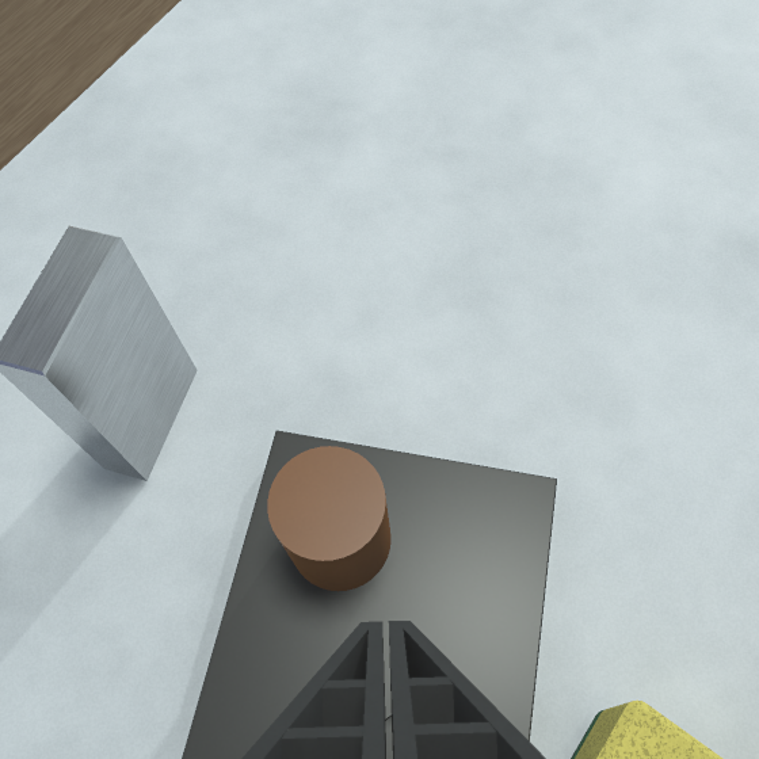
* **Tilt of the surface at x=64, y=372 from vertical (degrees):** 0
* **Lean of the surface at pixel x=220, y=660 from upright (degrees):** 90
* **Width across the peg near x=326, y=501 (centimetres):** 3.2
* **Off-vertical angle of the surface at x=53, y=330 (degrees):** 90
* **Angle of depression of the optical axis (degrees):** 63
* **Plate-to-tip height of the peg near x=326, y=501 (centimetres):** 3.9
